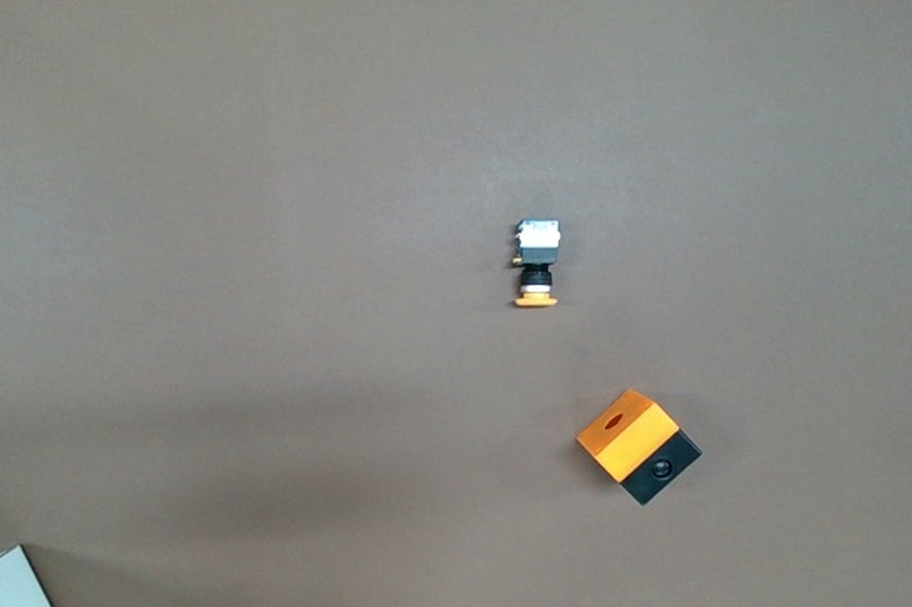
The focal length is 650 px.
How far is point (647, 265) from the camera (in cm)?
61.2
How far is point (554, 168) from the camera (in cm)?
59.9
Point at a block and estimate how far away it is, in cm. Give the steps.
Location: (641, 446)
Endpoints: (605, 409), (671, 481)
Span in the image = sqrt((671 - 605)^2 + (481 - 409)^2) = 98 px
Actual span ≈ 8.9 cm
Distance = focal length * actual span / span in the image = 650 * 8.9 / 98 = 59.0 cm
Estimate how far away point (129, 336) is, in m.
0.64
